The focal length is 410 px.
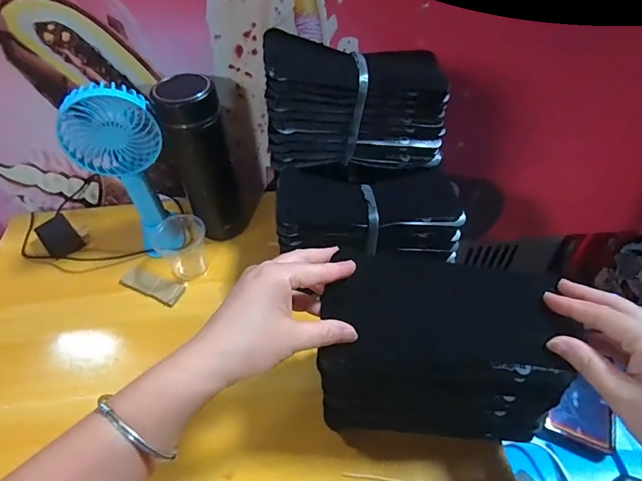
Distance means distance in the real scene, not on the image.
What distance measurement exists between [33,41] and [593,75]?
94.1 cm

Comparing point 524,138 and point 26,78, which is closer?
point 26,78

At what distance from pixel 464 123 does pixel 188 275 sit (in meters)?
0.666

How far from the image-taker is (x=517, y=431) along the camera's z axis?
392 millimetres

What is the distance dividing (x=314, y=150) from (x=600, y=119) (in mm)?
597

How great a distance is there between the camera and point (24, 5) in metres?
0.476

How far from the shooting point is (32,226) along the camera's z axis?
0.606 meters

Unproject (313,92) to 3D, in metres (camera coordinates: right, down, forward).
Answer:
(-0.009, -0.164, 0.454)

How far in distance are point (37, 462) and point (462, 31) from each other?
3.440 feet

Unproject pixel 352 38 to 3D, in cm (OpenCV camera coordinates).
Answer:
(4.0, -25.6, 52.0)

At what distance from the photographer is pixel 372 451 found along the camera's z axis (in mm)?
391

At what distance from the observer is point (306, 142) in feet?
1.602

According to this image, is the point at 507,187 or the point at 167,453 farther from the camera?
the point at 507,187

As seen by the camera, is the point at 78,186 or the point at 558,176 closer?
the point at 78,186

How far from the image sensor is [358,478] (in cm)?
37.6

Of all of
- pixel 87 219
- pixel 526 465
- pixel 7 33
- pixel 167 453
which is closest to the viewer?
pixel 167 453

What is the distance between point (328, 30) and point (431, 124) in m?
0.174

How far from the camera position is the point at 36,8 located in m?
0.476

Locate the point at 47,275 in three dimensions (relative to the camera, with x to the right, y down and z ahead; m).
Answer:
(-0.366, 0.047, 0.548)

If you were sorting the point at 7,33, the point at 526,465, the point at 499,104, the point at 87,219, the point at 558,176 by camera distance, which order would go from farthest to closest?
the point at 499,104
the point at 558,176
the point at 87,219
the point at 7,33
the point at 526,465

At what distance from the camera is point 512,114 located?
0.842 m

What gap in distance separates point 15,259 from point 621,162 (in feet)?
3.171

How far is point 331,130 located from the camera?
48.1cm
